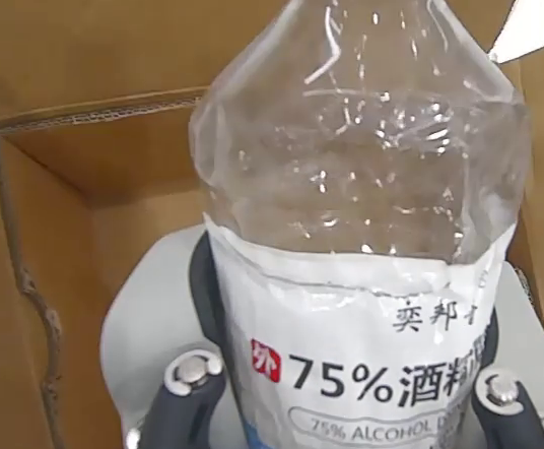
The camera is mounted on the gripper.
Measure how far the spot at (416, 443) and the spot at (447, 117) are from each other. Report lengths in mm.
About 62 mm

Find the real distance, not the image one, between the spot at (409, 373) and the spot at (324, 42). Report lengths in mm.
About 59 mm

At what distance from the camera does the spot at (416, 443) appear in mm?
About 89 mm

